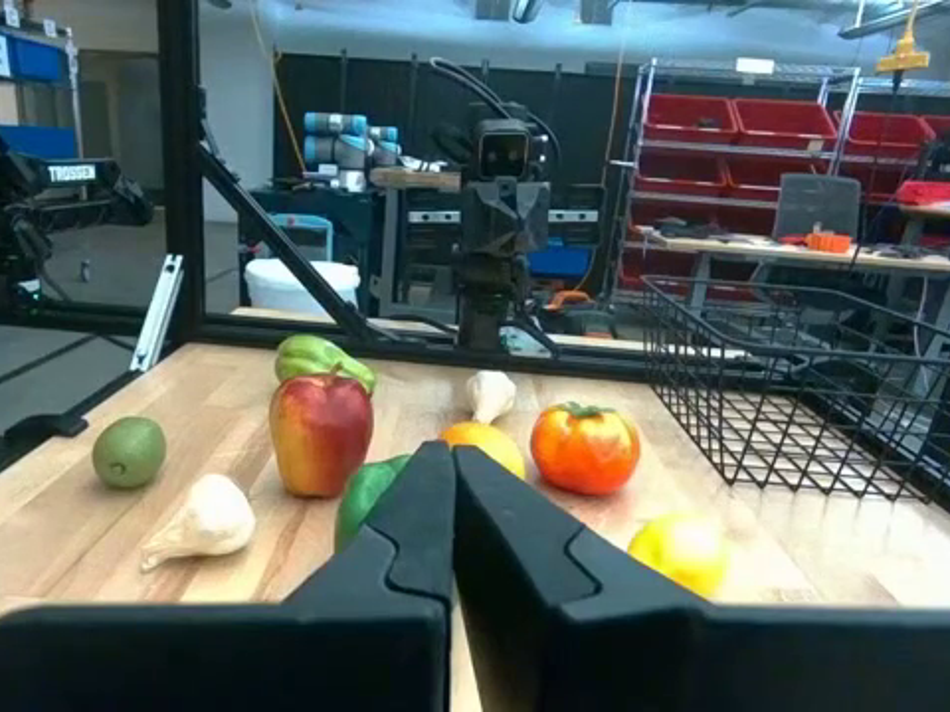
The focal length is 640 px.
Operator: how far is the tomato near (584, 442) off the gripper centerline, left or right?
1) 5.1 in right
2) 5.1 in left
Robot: 1) 5.1 in right
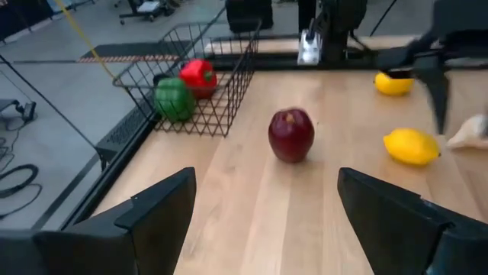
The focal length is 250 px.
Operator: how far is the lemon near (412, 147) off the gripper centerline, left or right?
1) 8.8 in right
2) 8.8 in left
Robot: 1) 8.8 in right
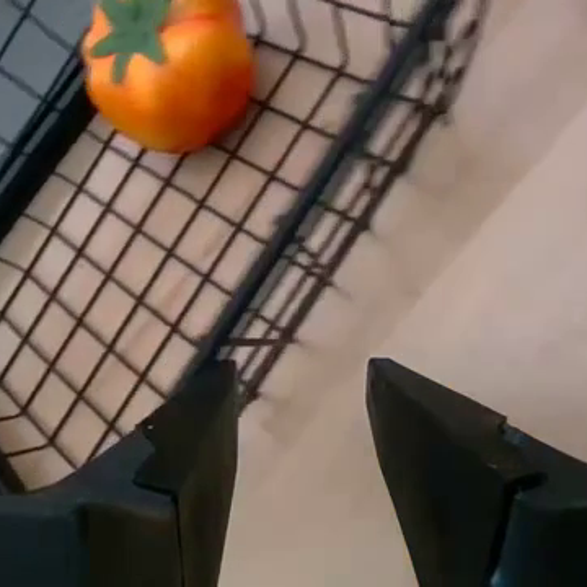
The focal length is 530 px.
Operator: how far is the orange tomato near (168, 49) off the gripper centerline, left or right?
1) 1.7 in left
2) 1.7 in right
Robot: 1) 1.7 in left
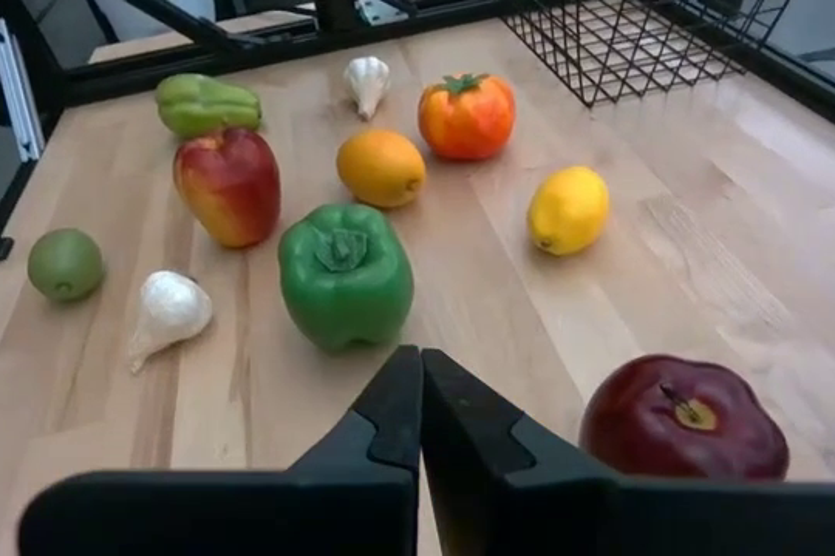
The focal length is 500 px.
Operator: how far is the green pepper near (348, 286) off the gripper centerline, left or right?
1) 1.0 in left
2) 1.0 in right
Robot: 1) 1.0 in left
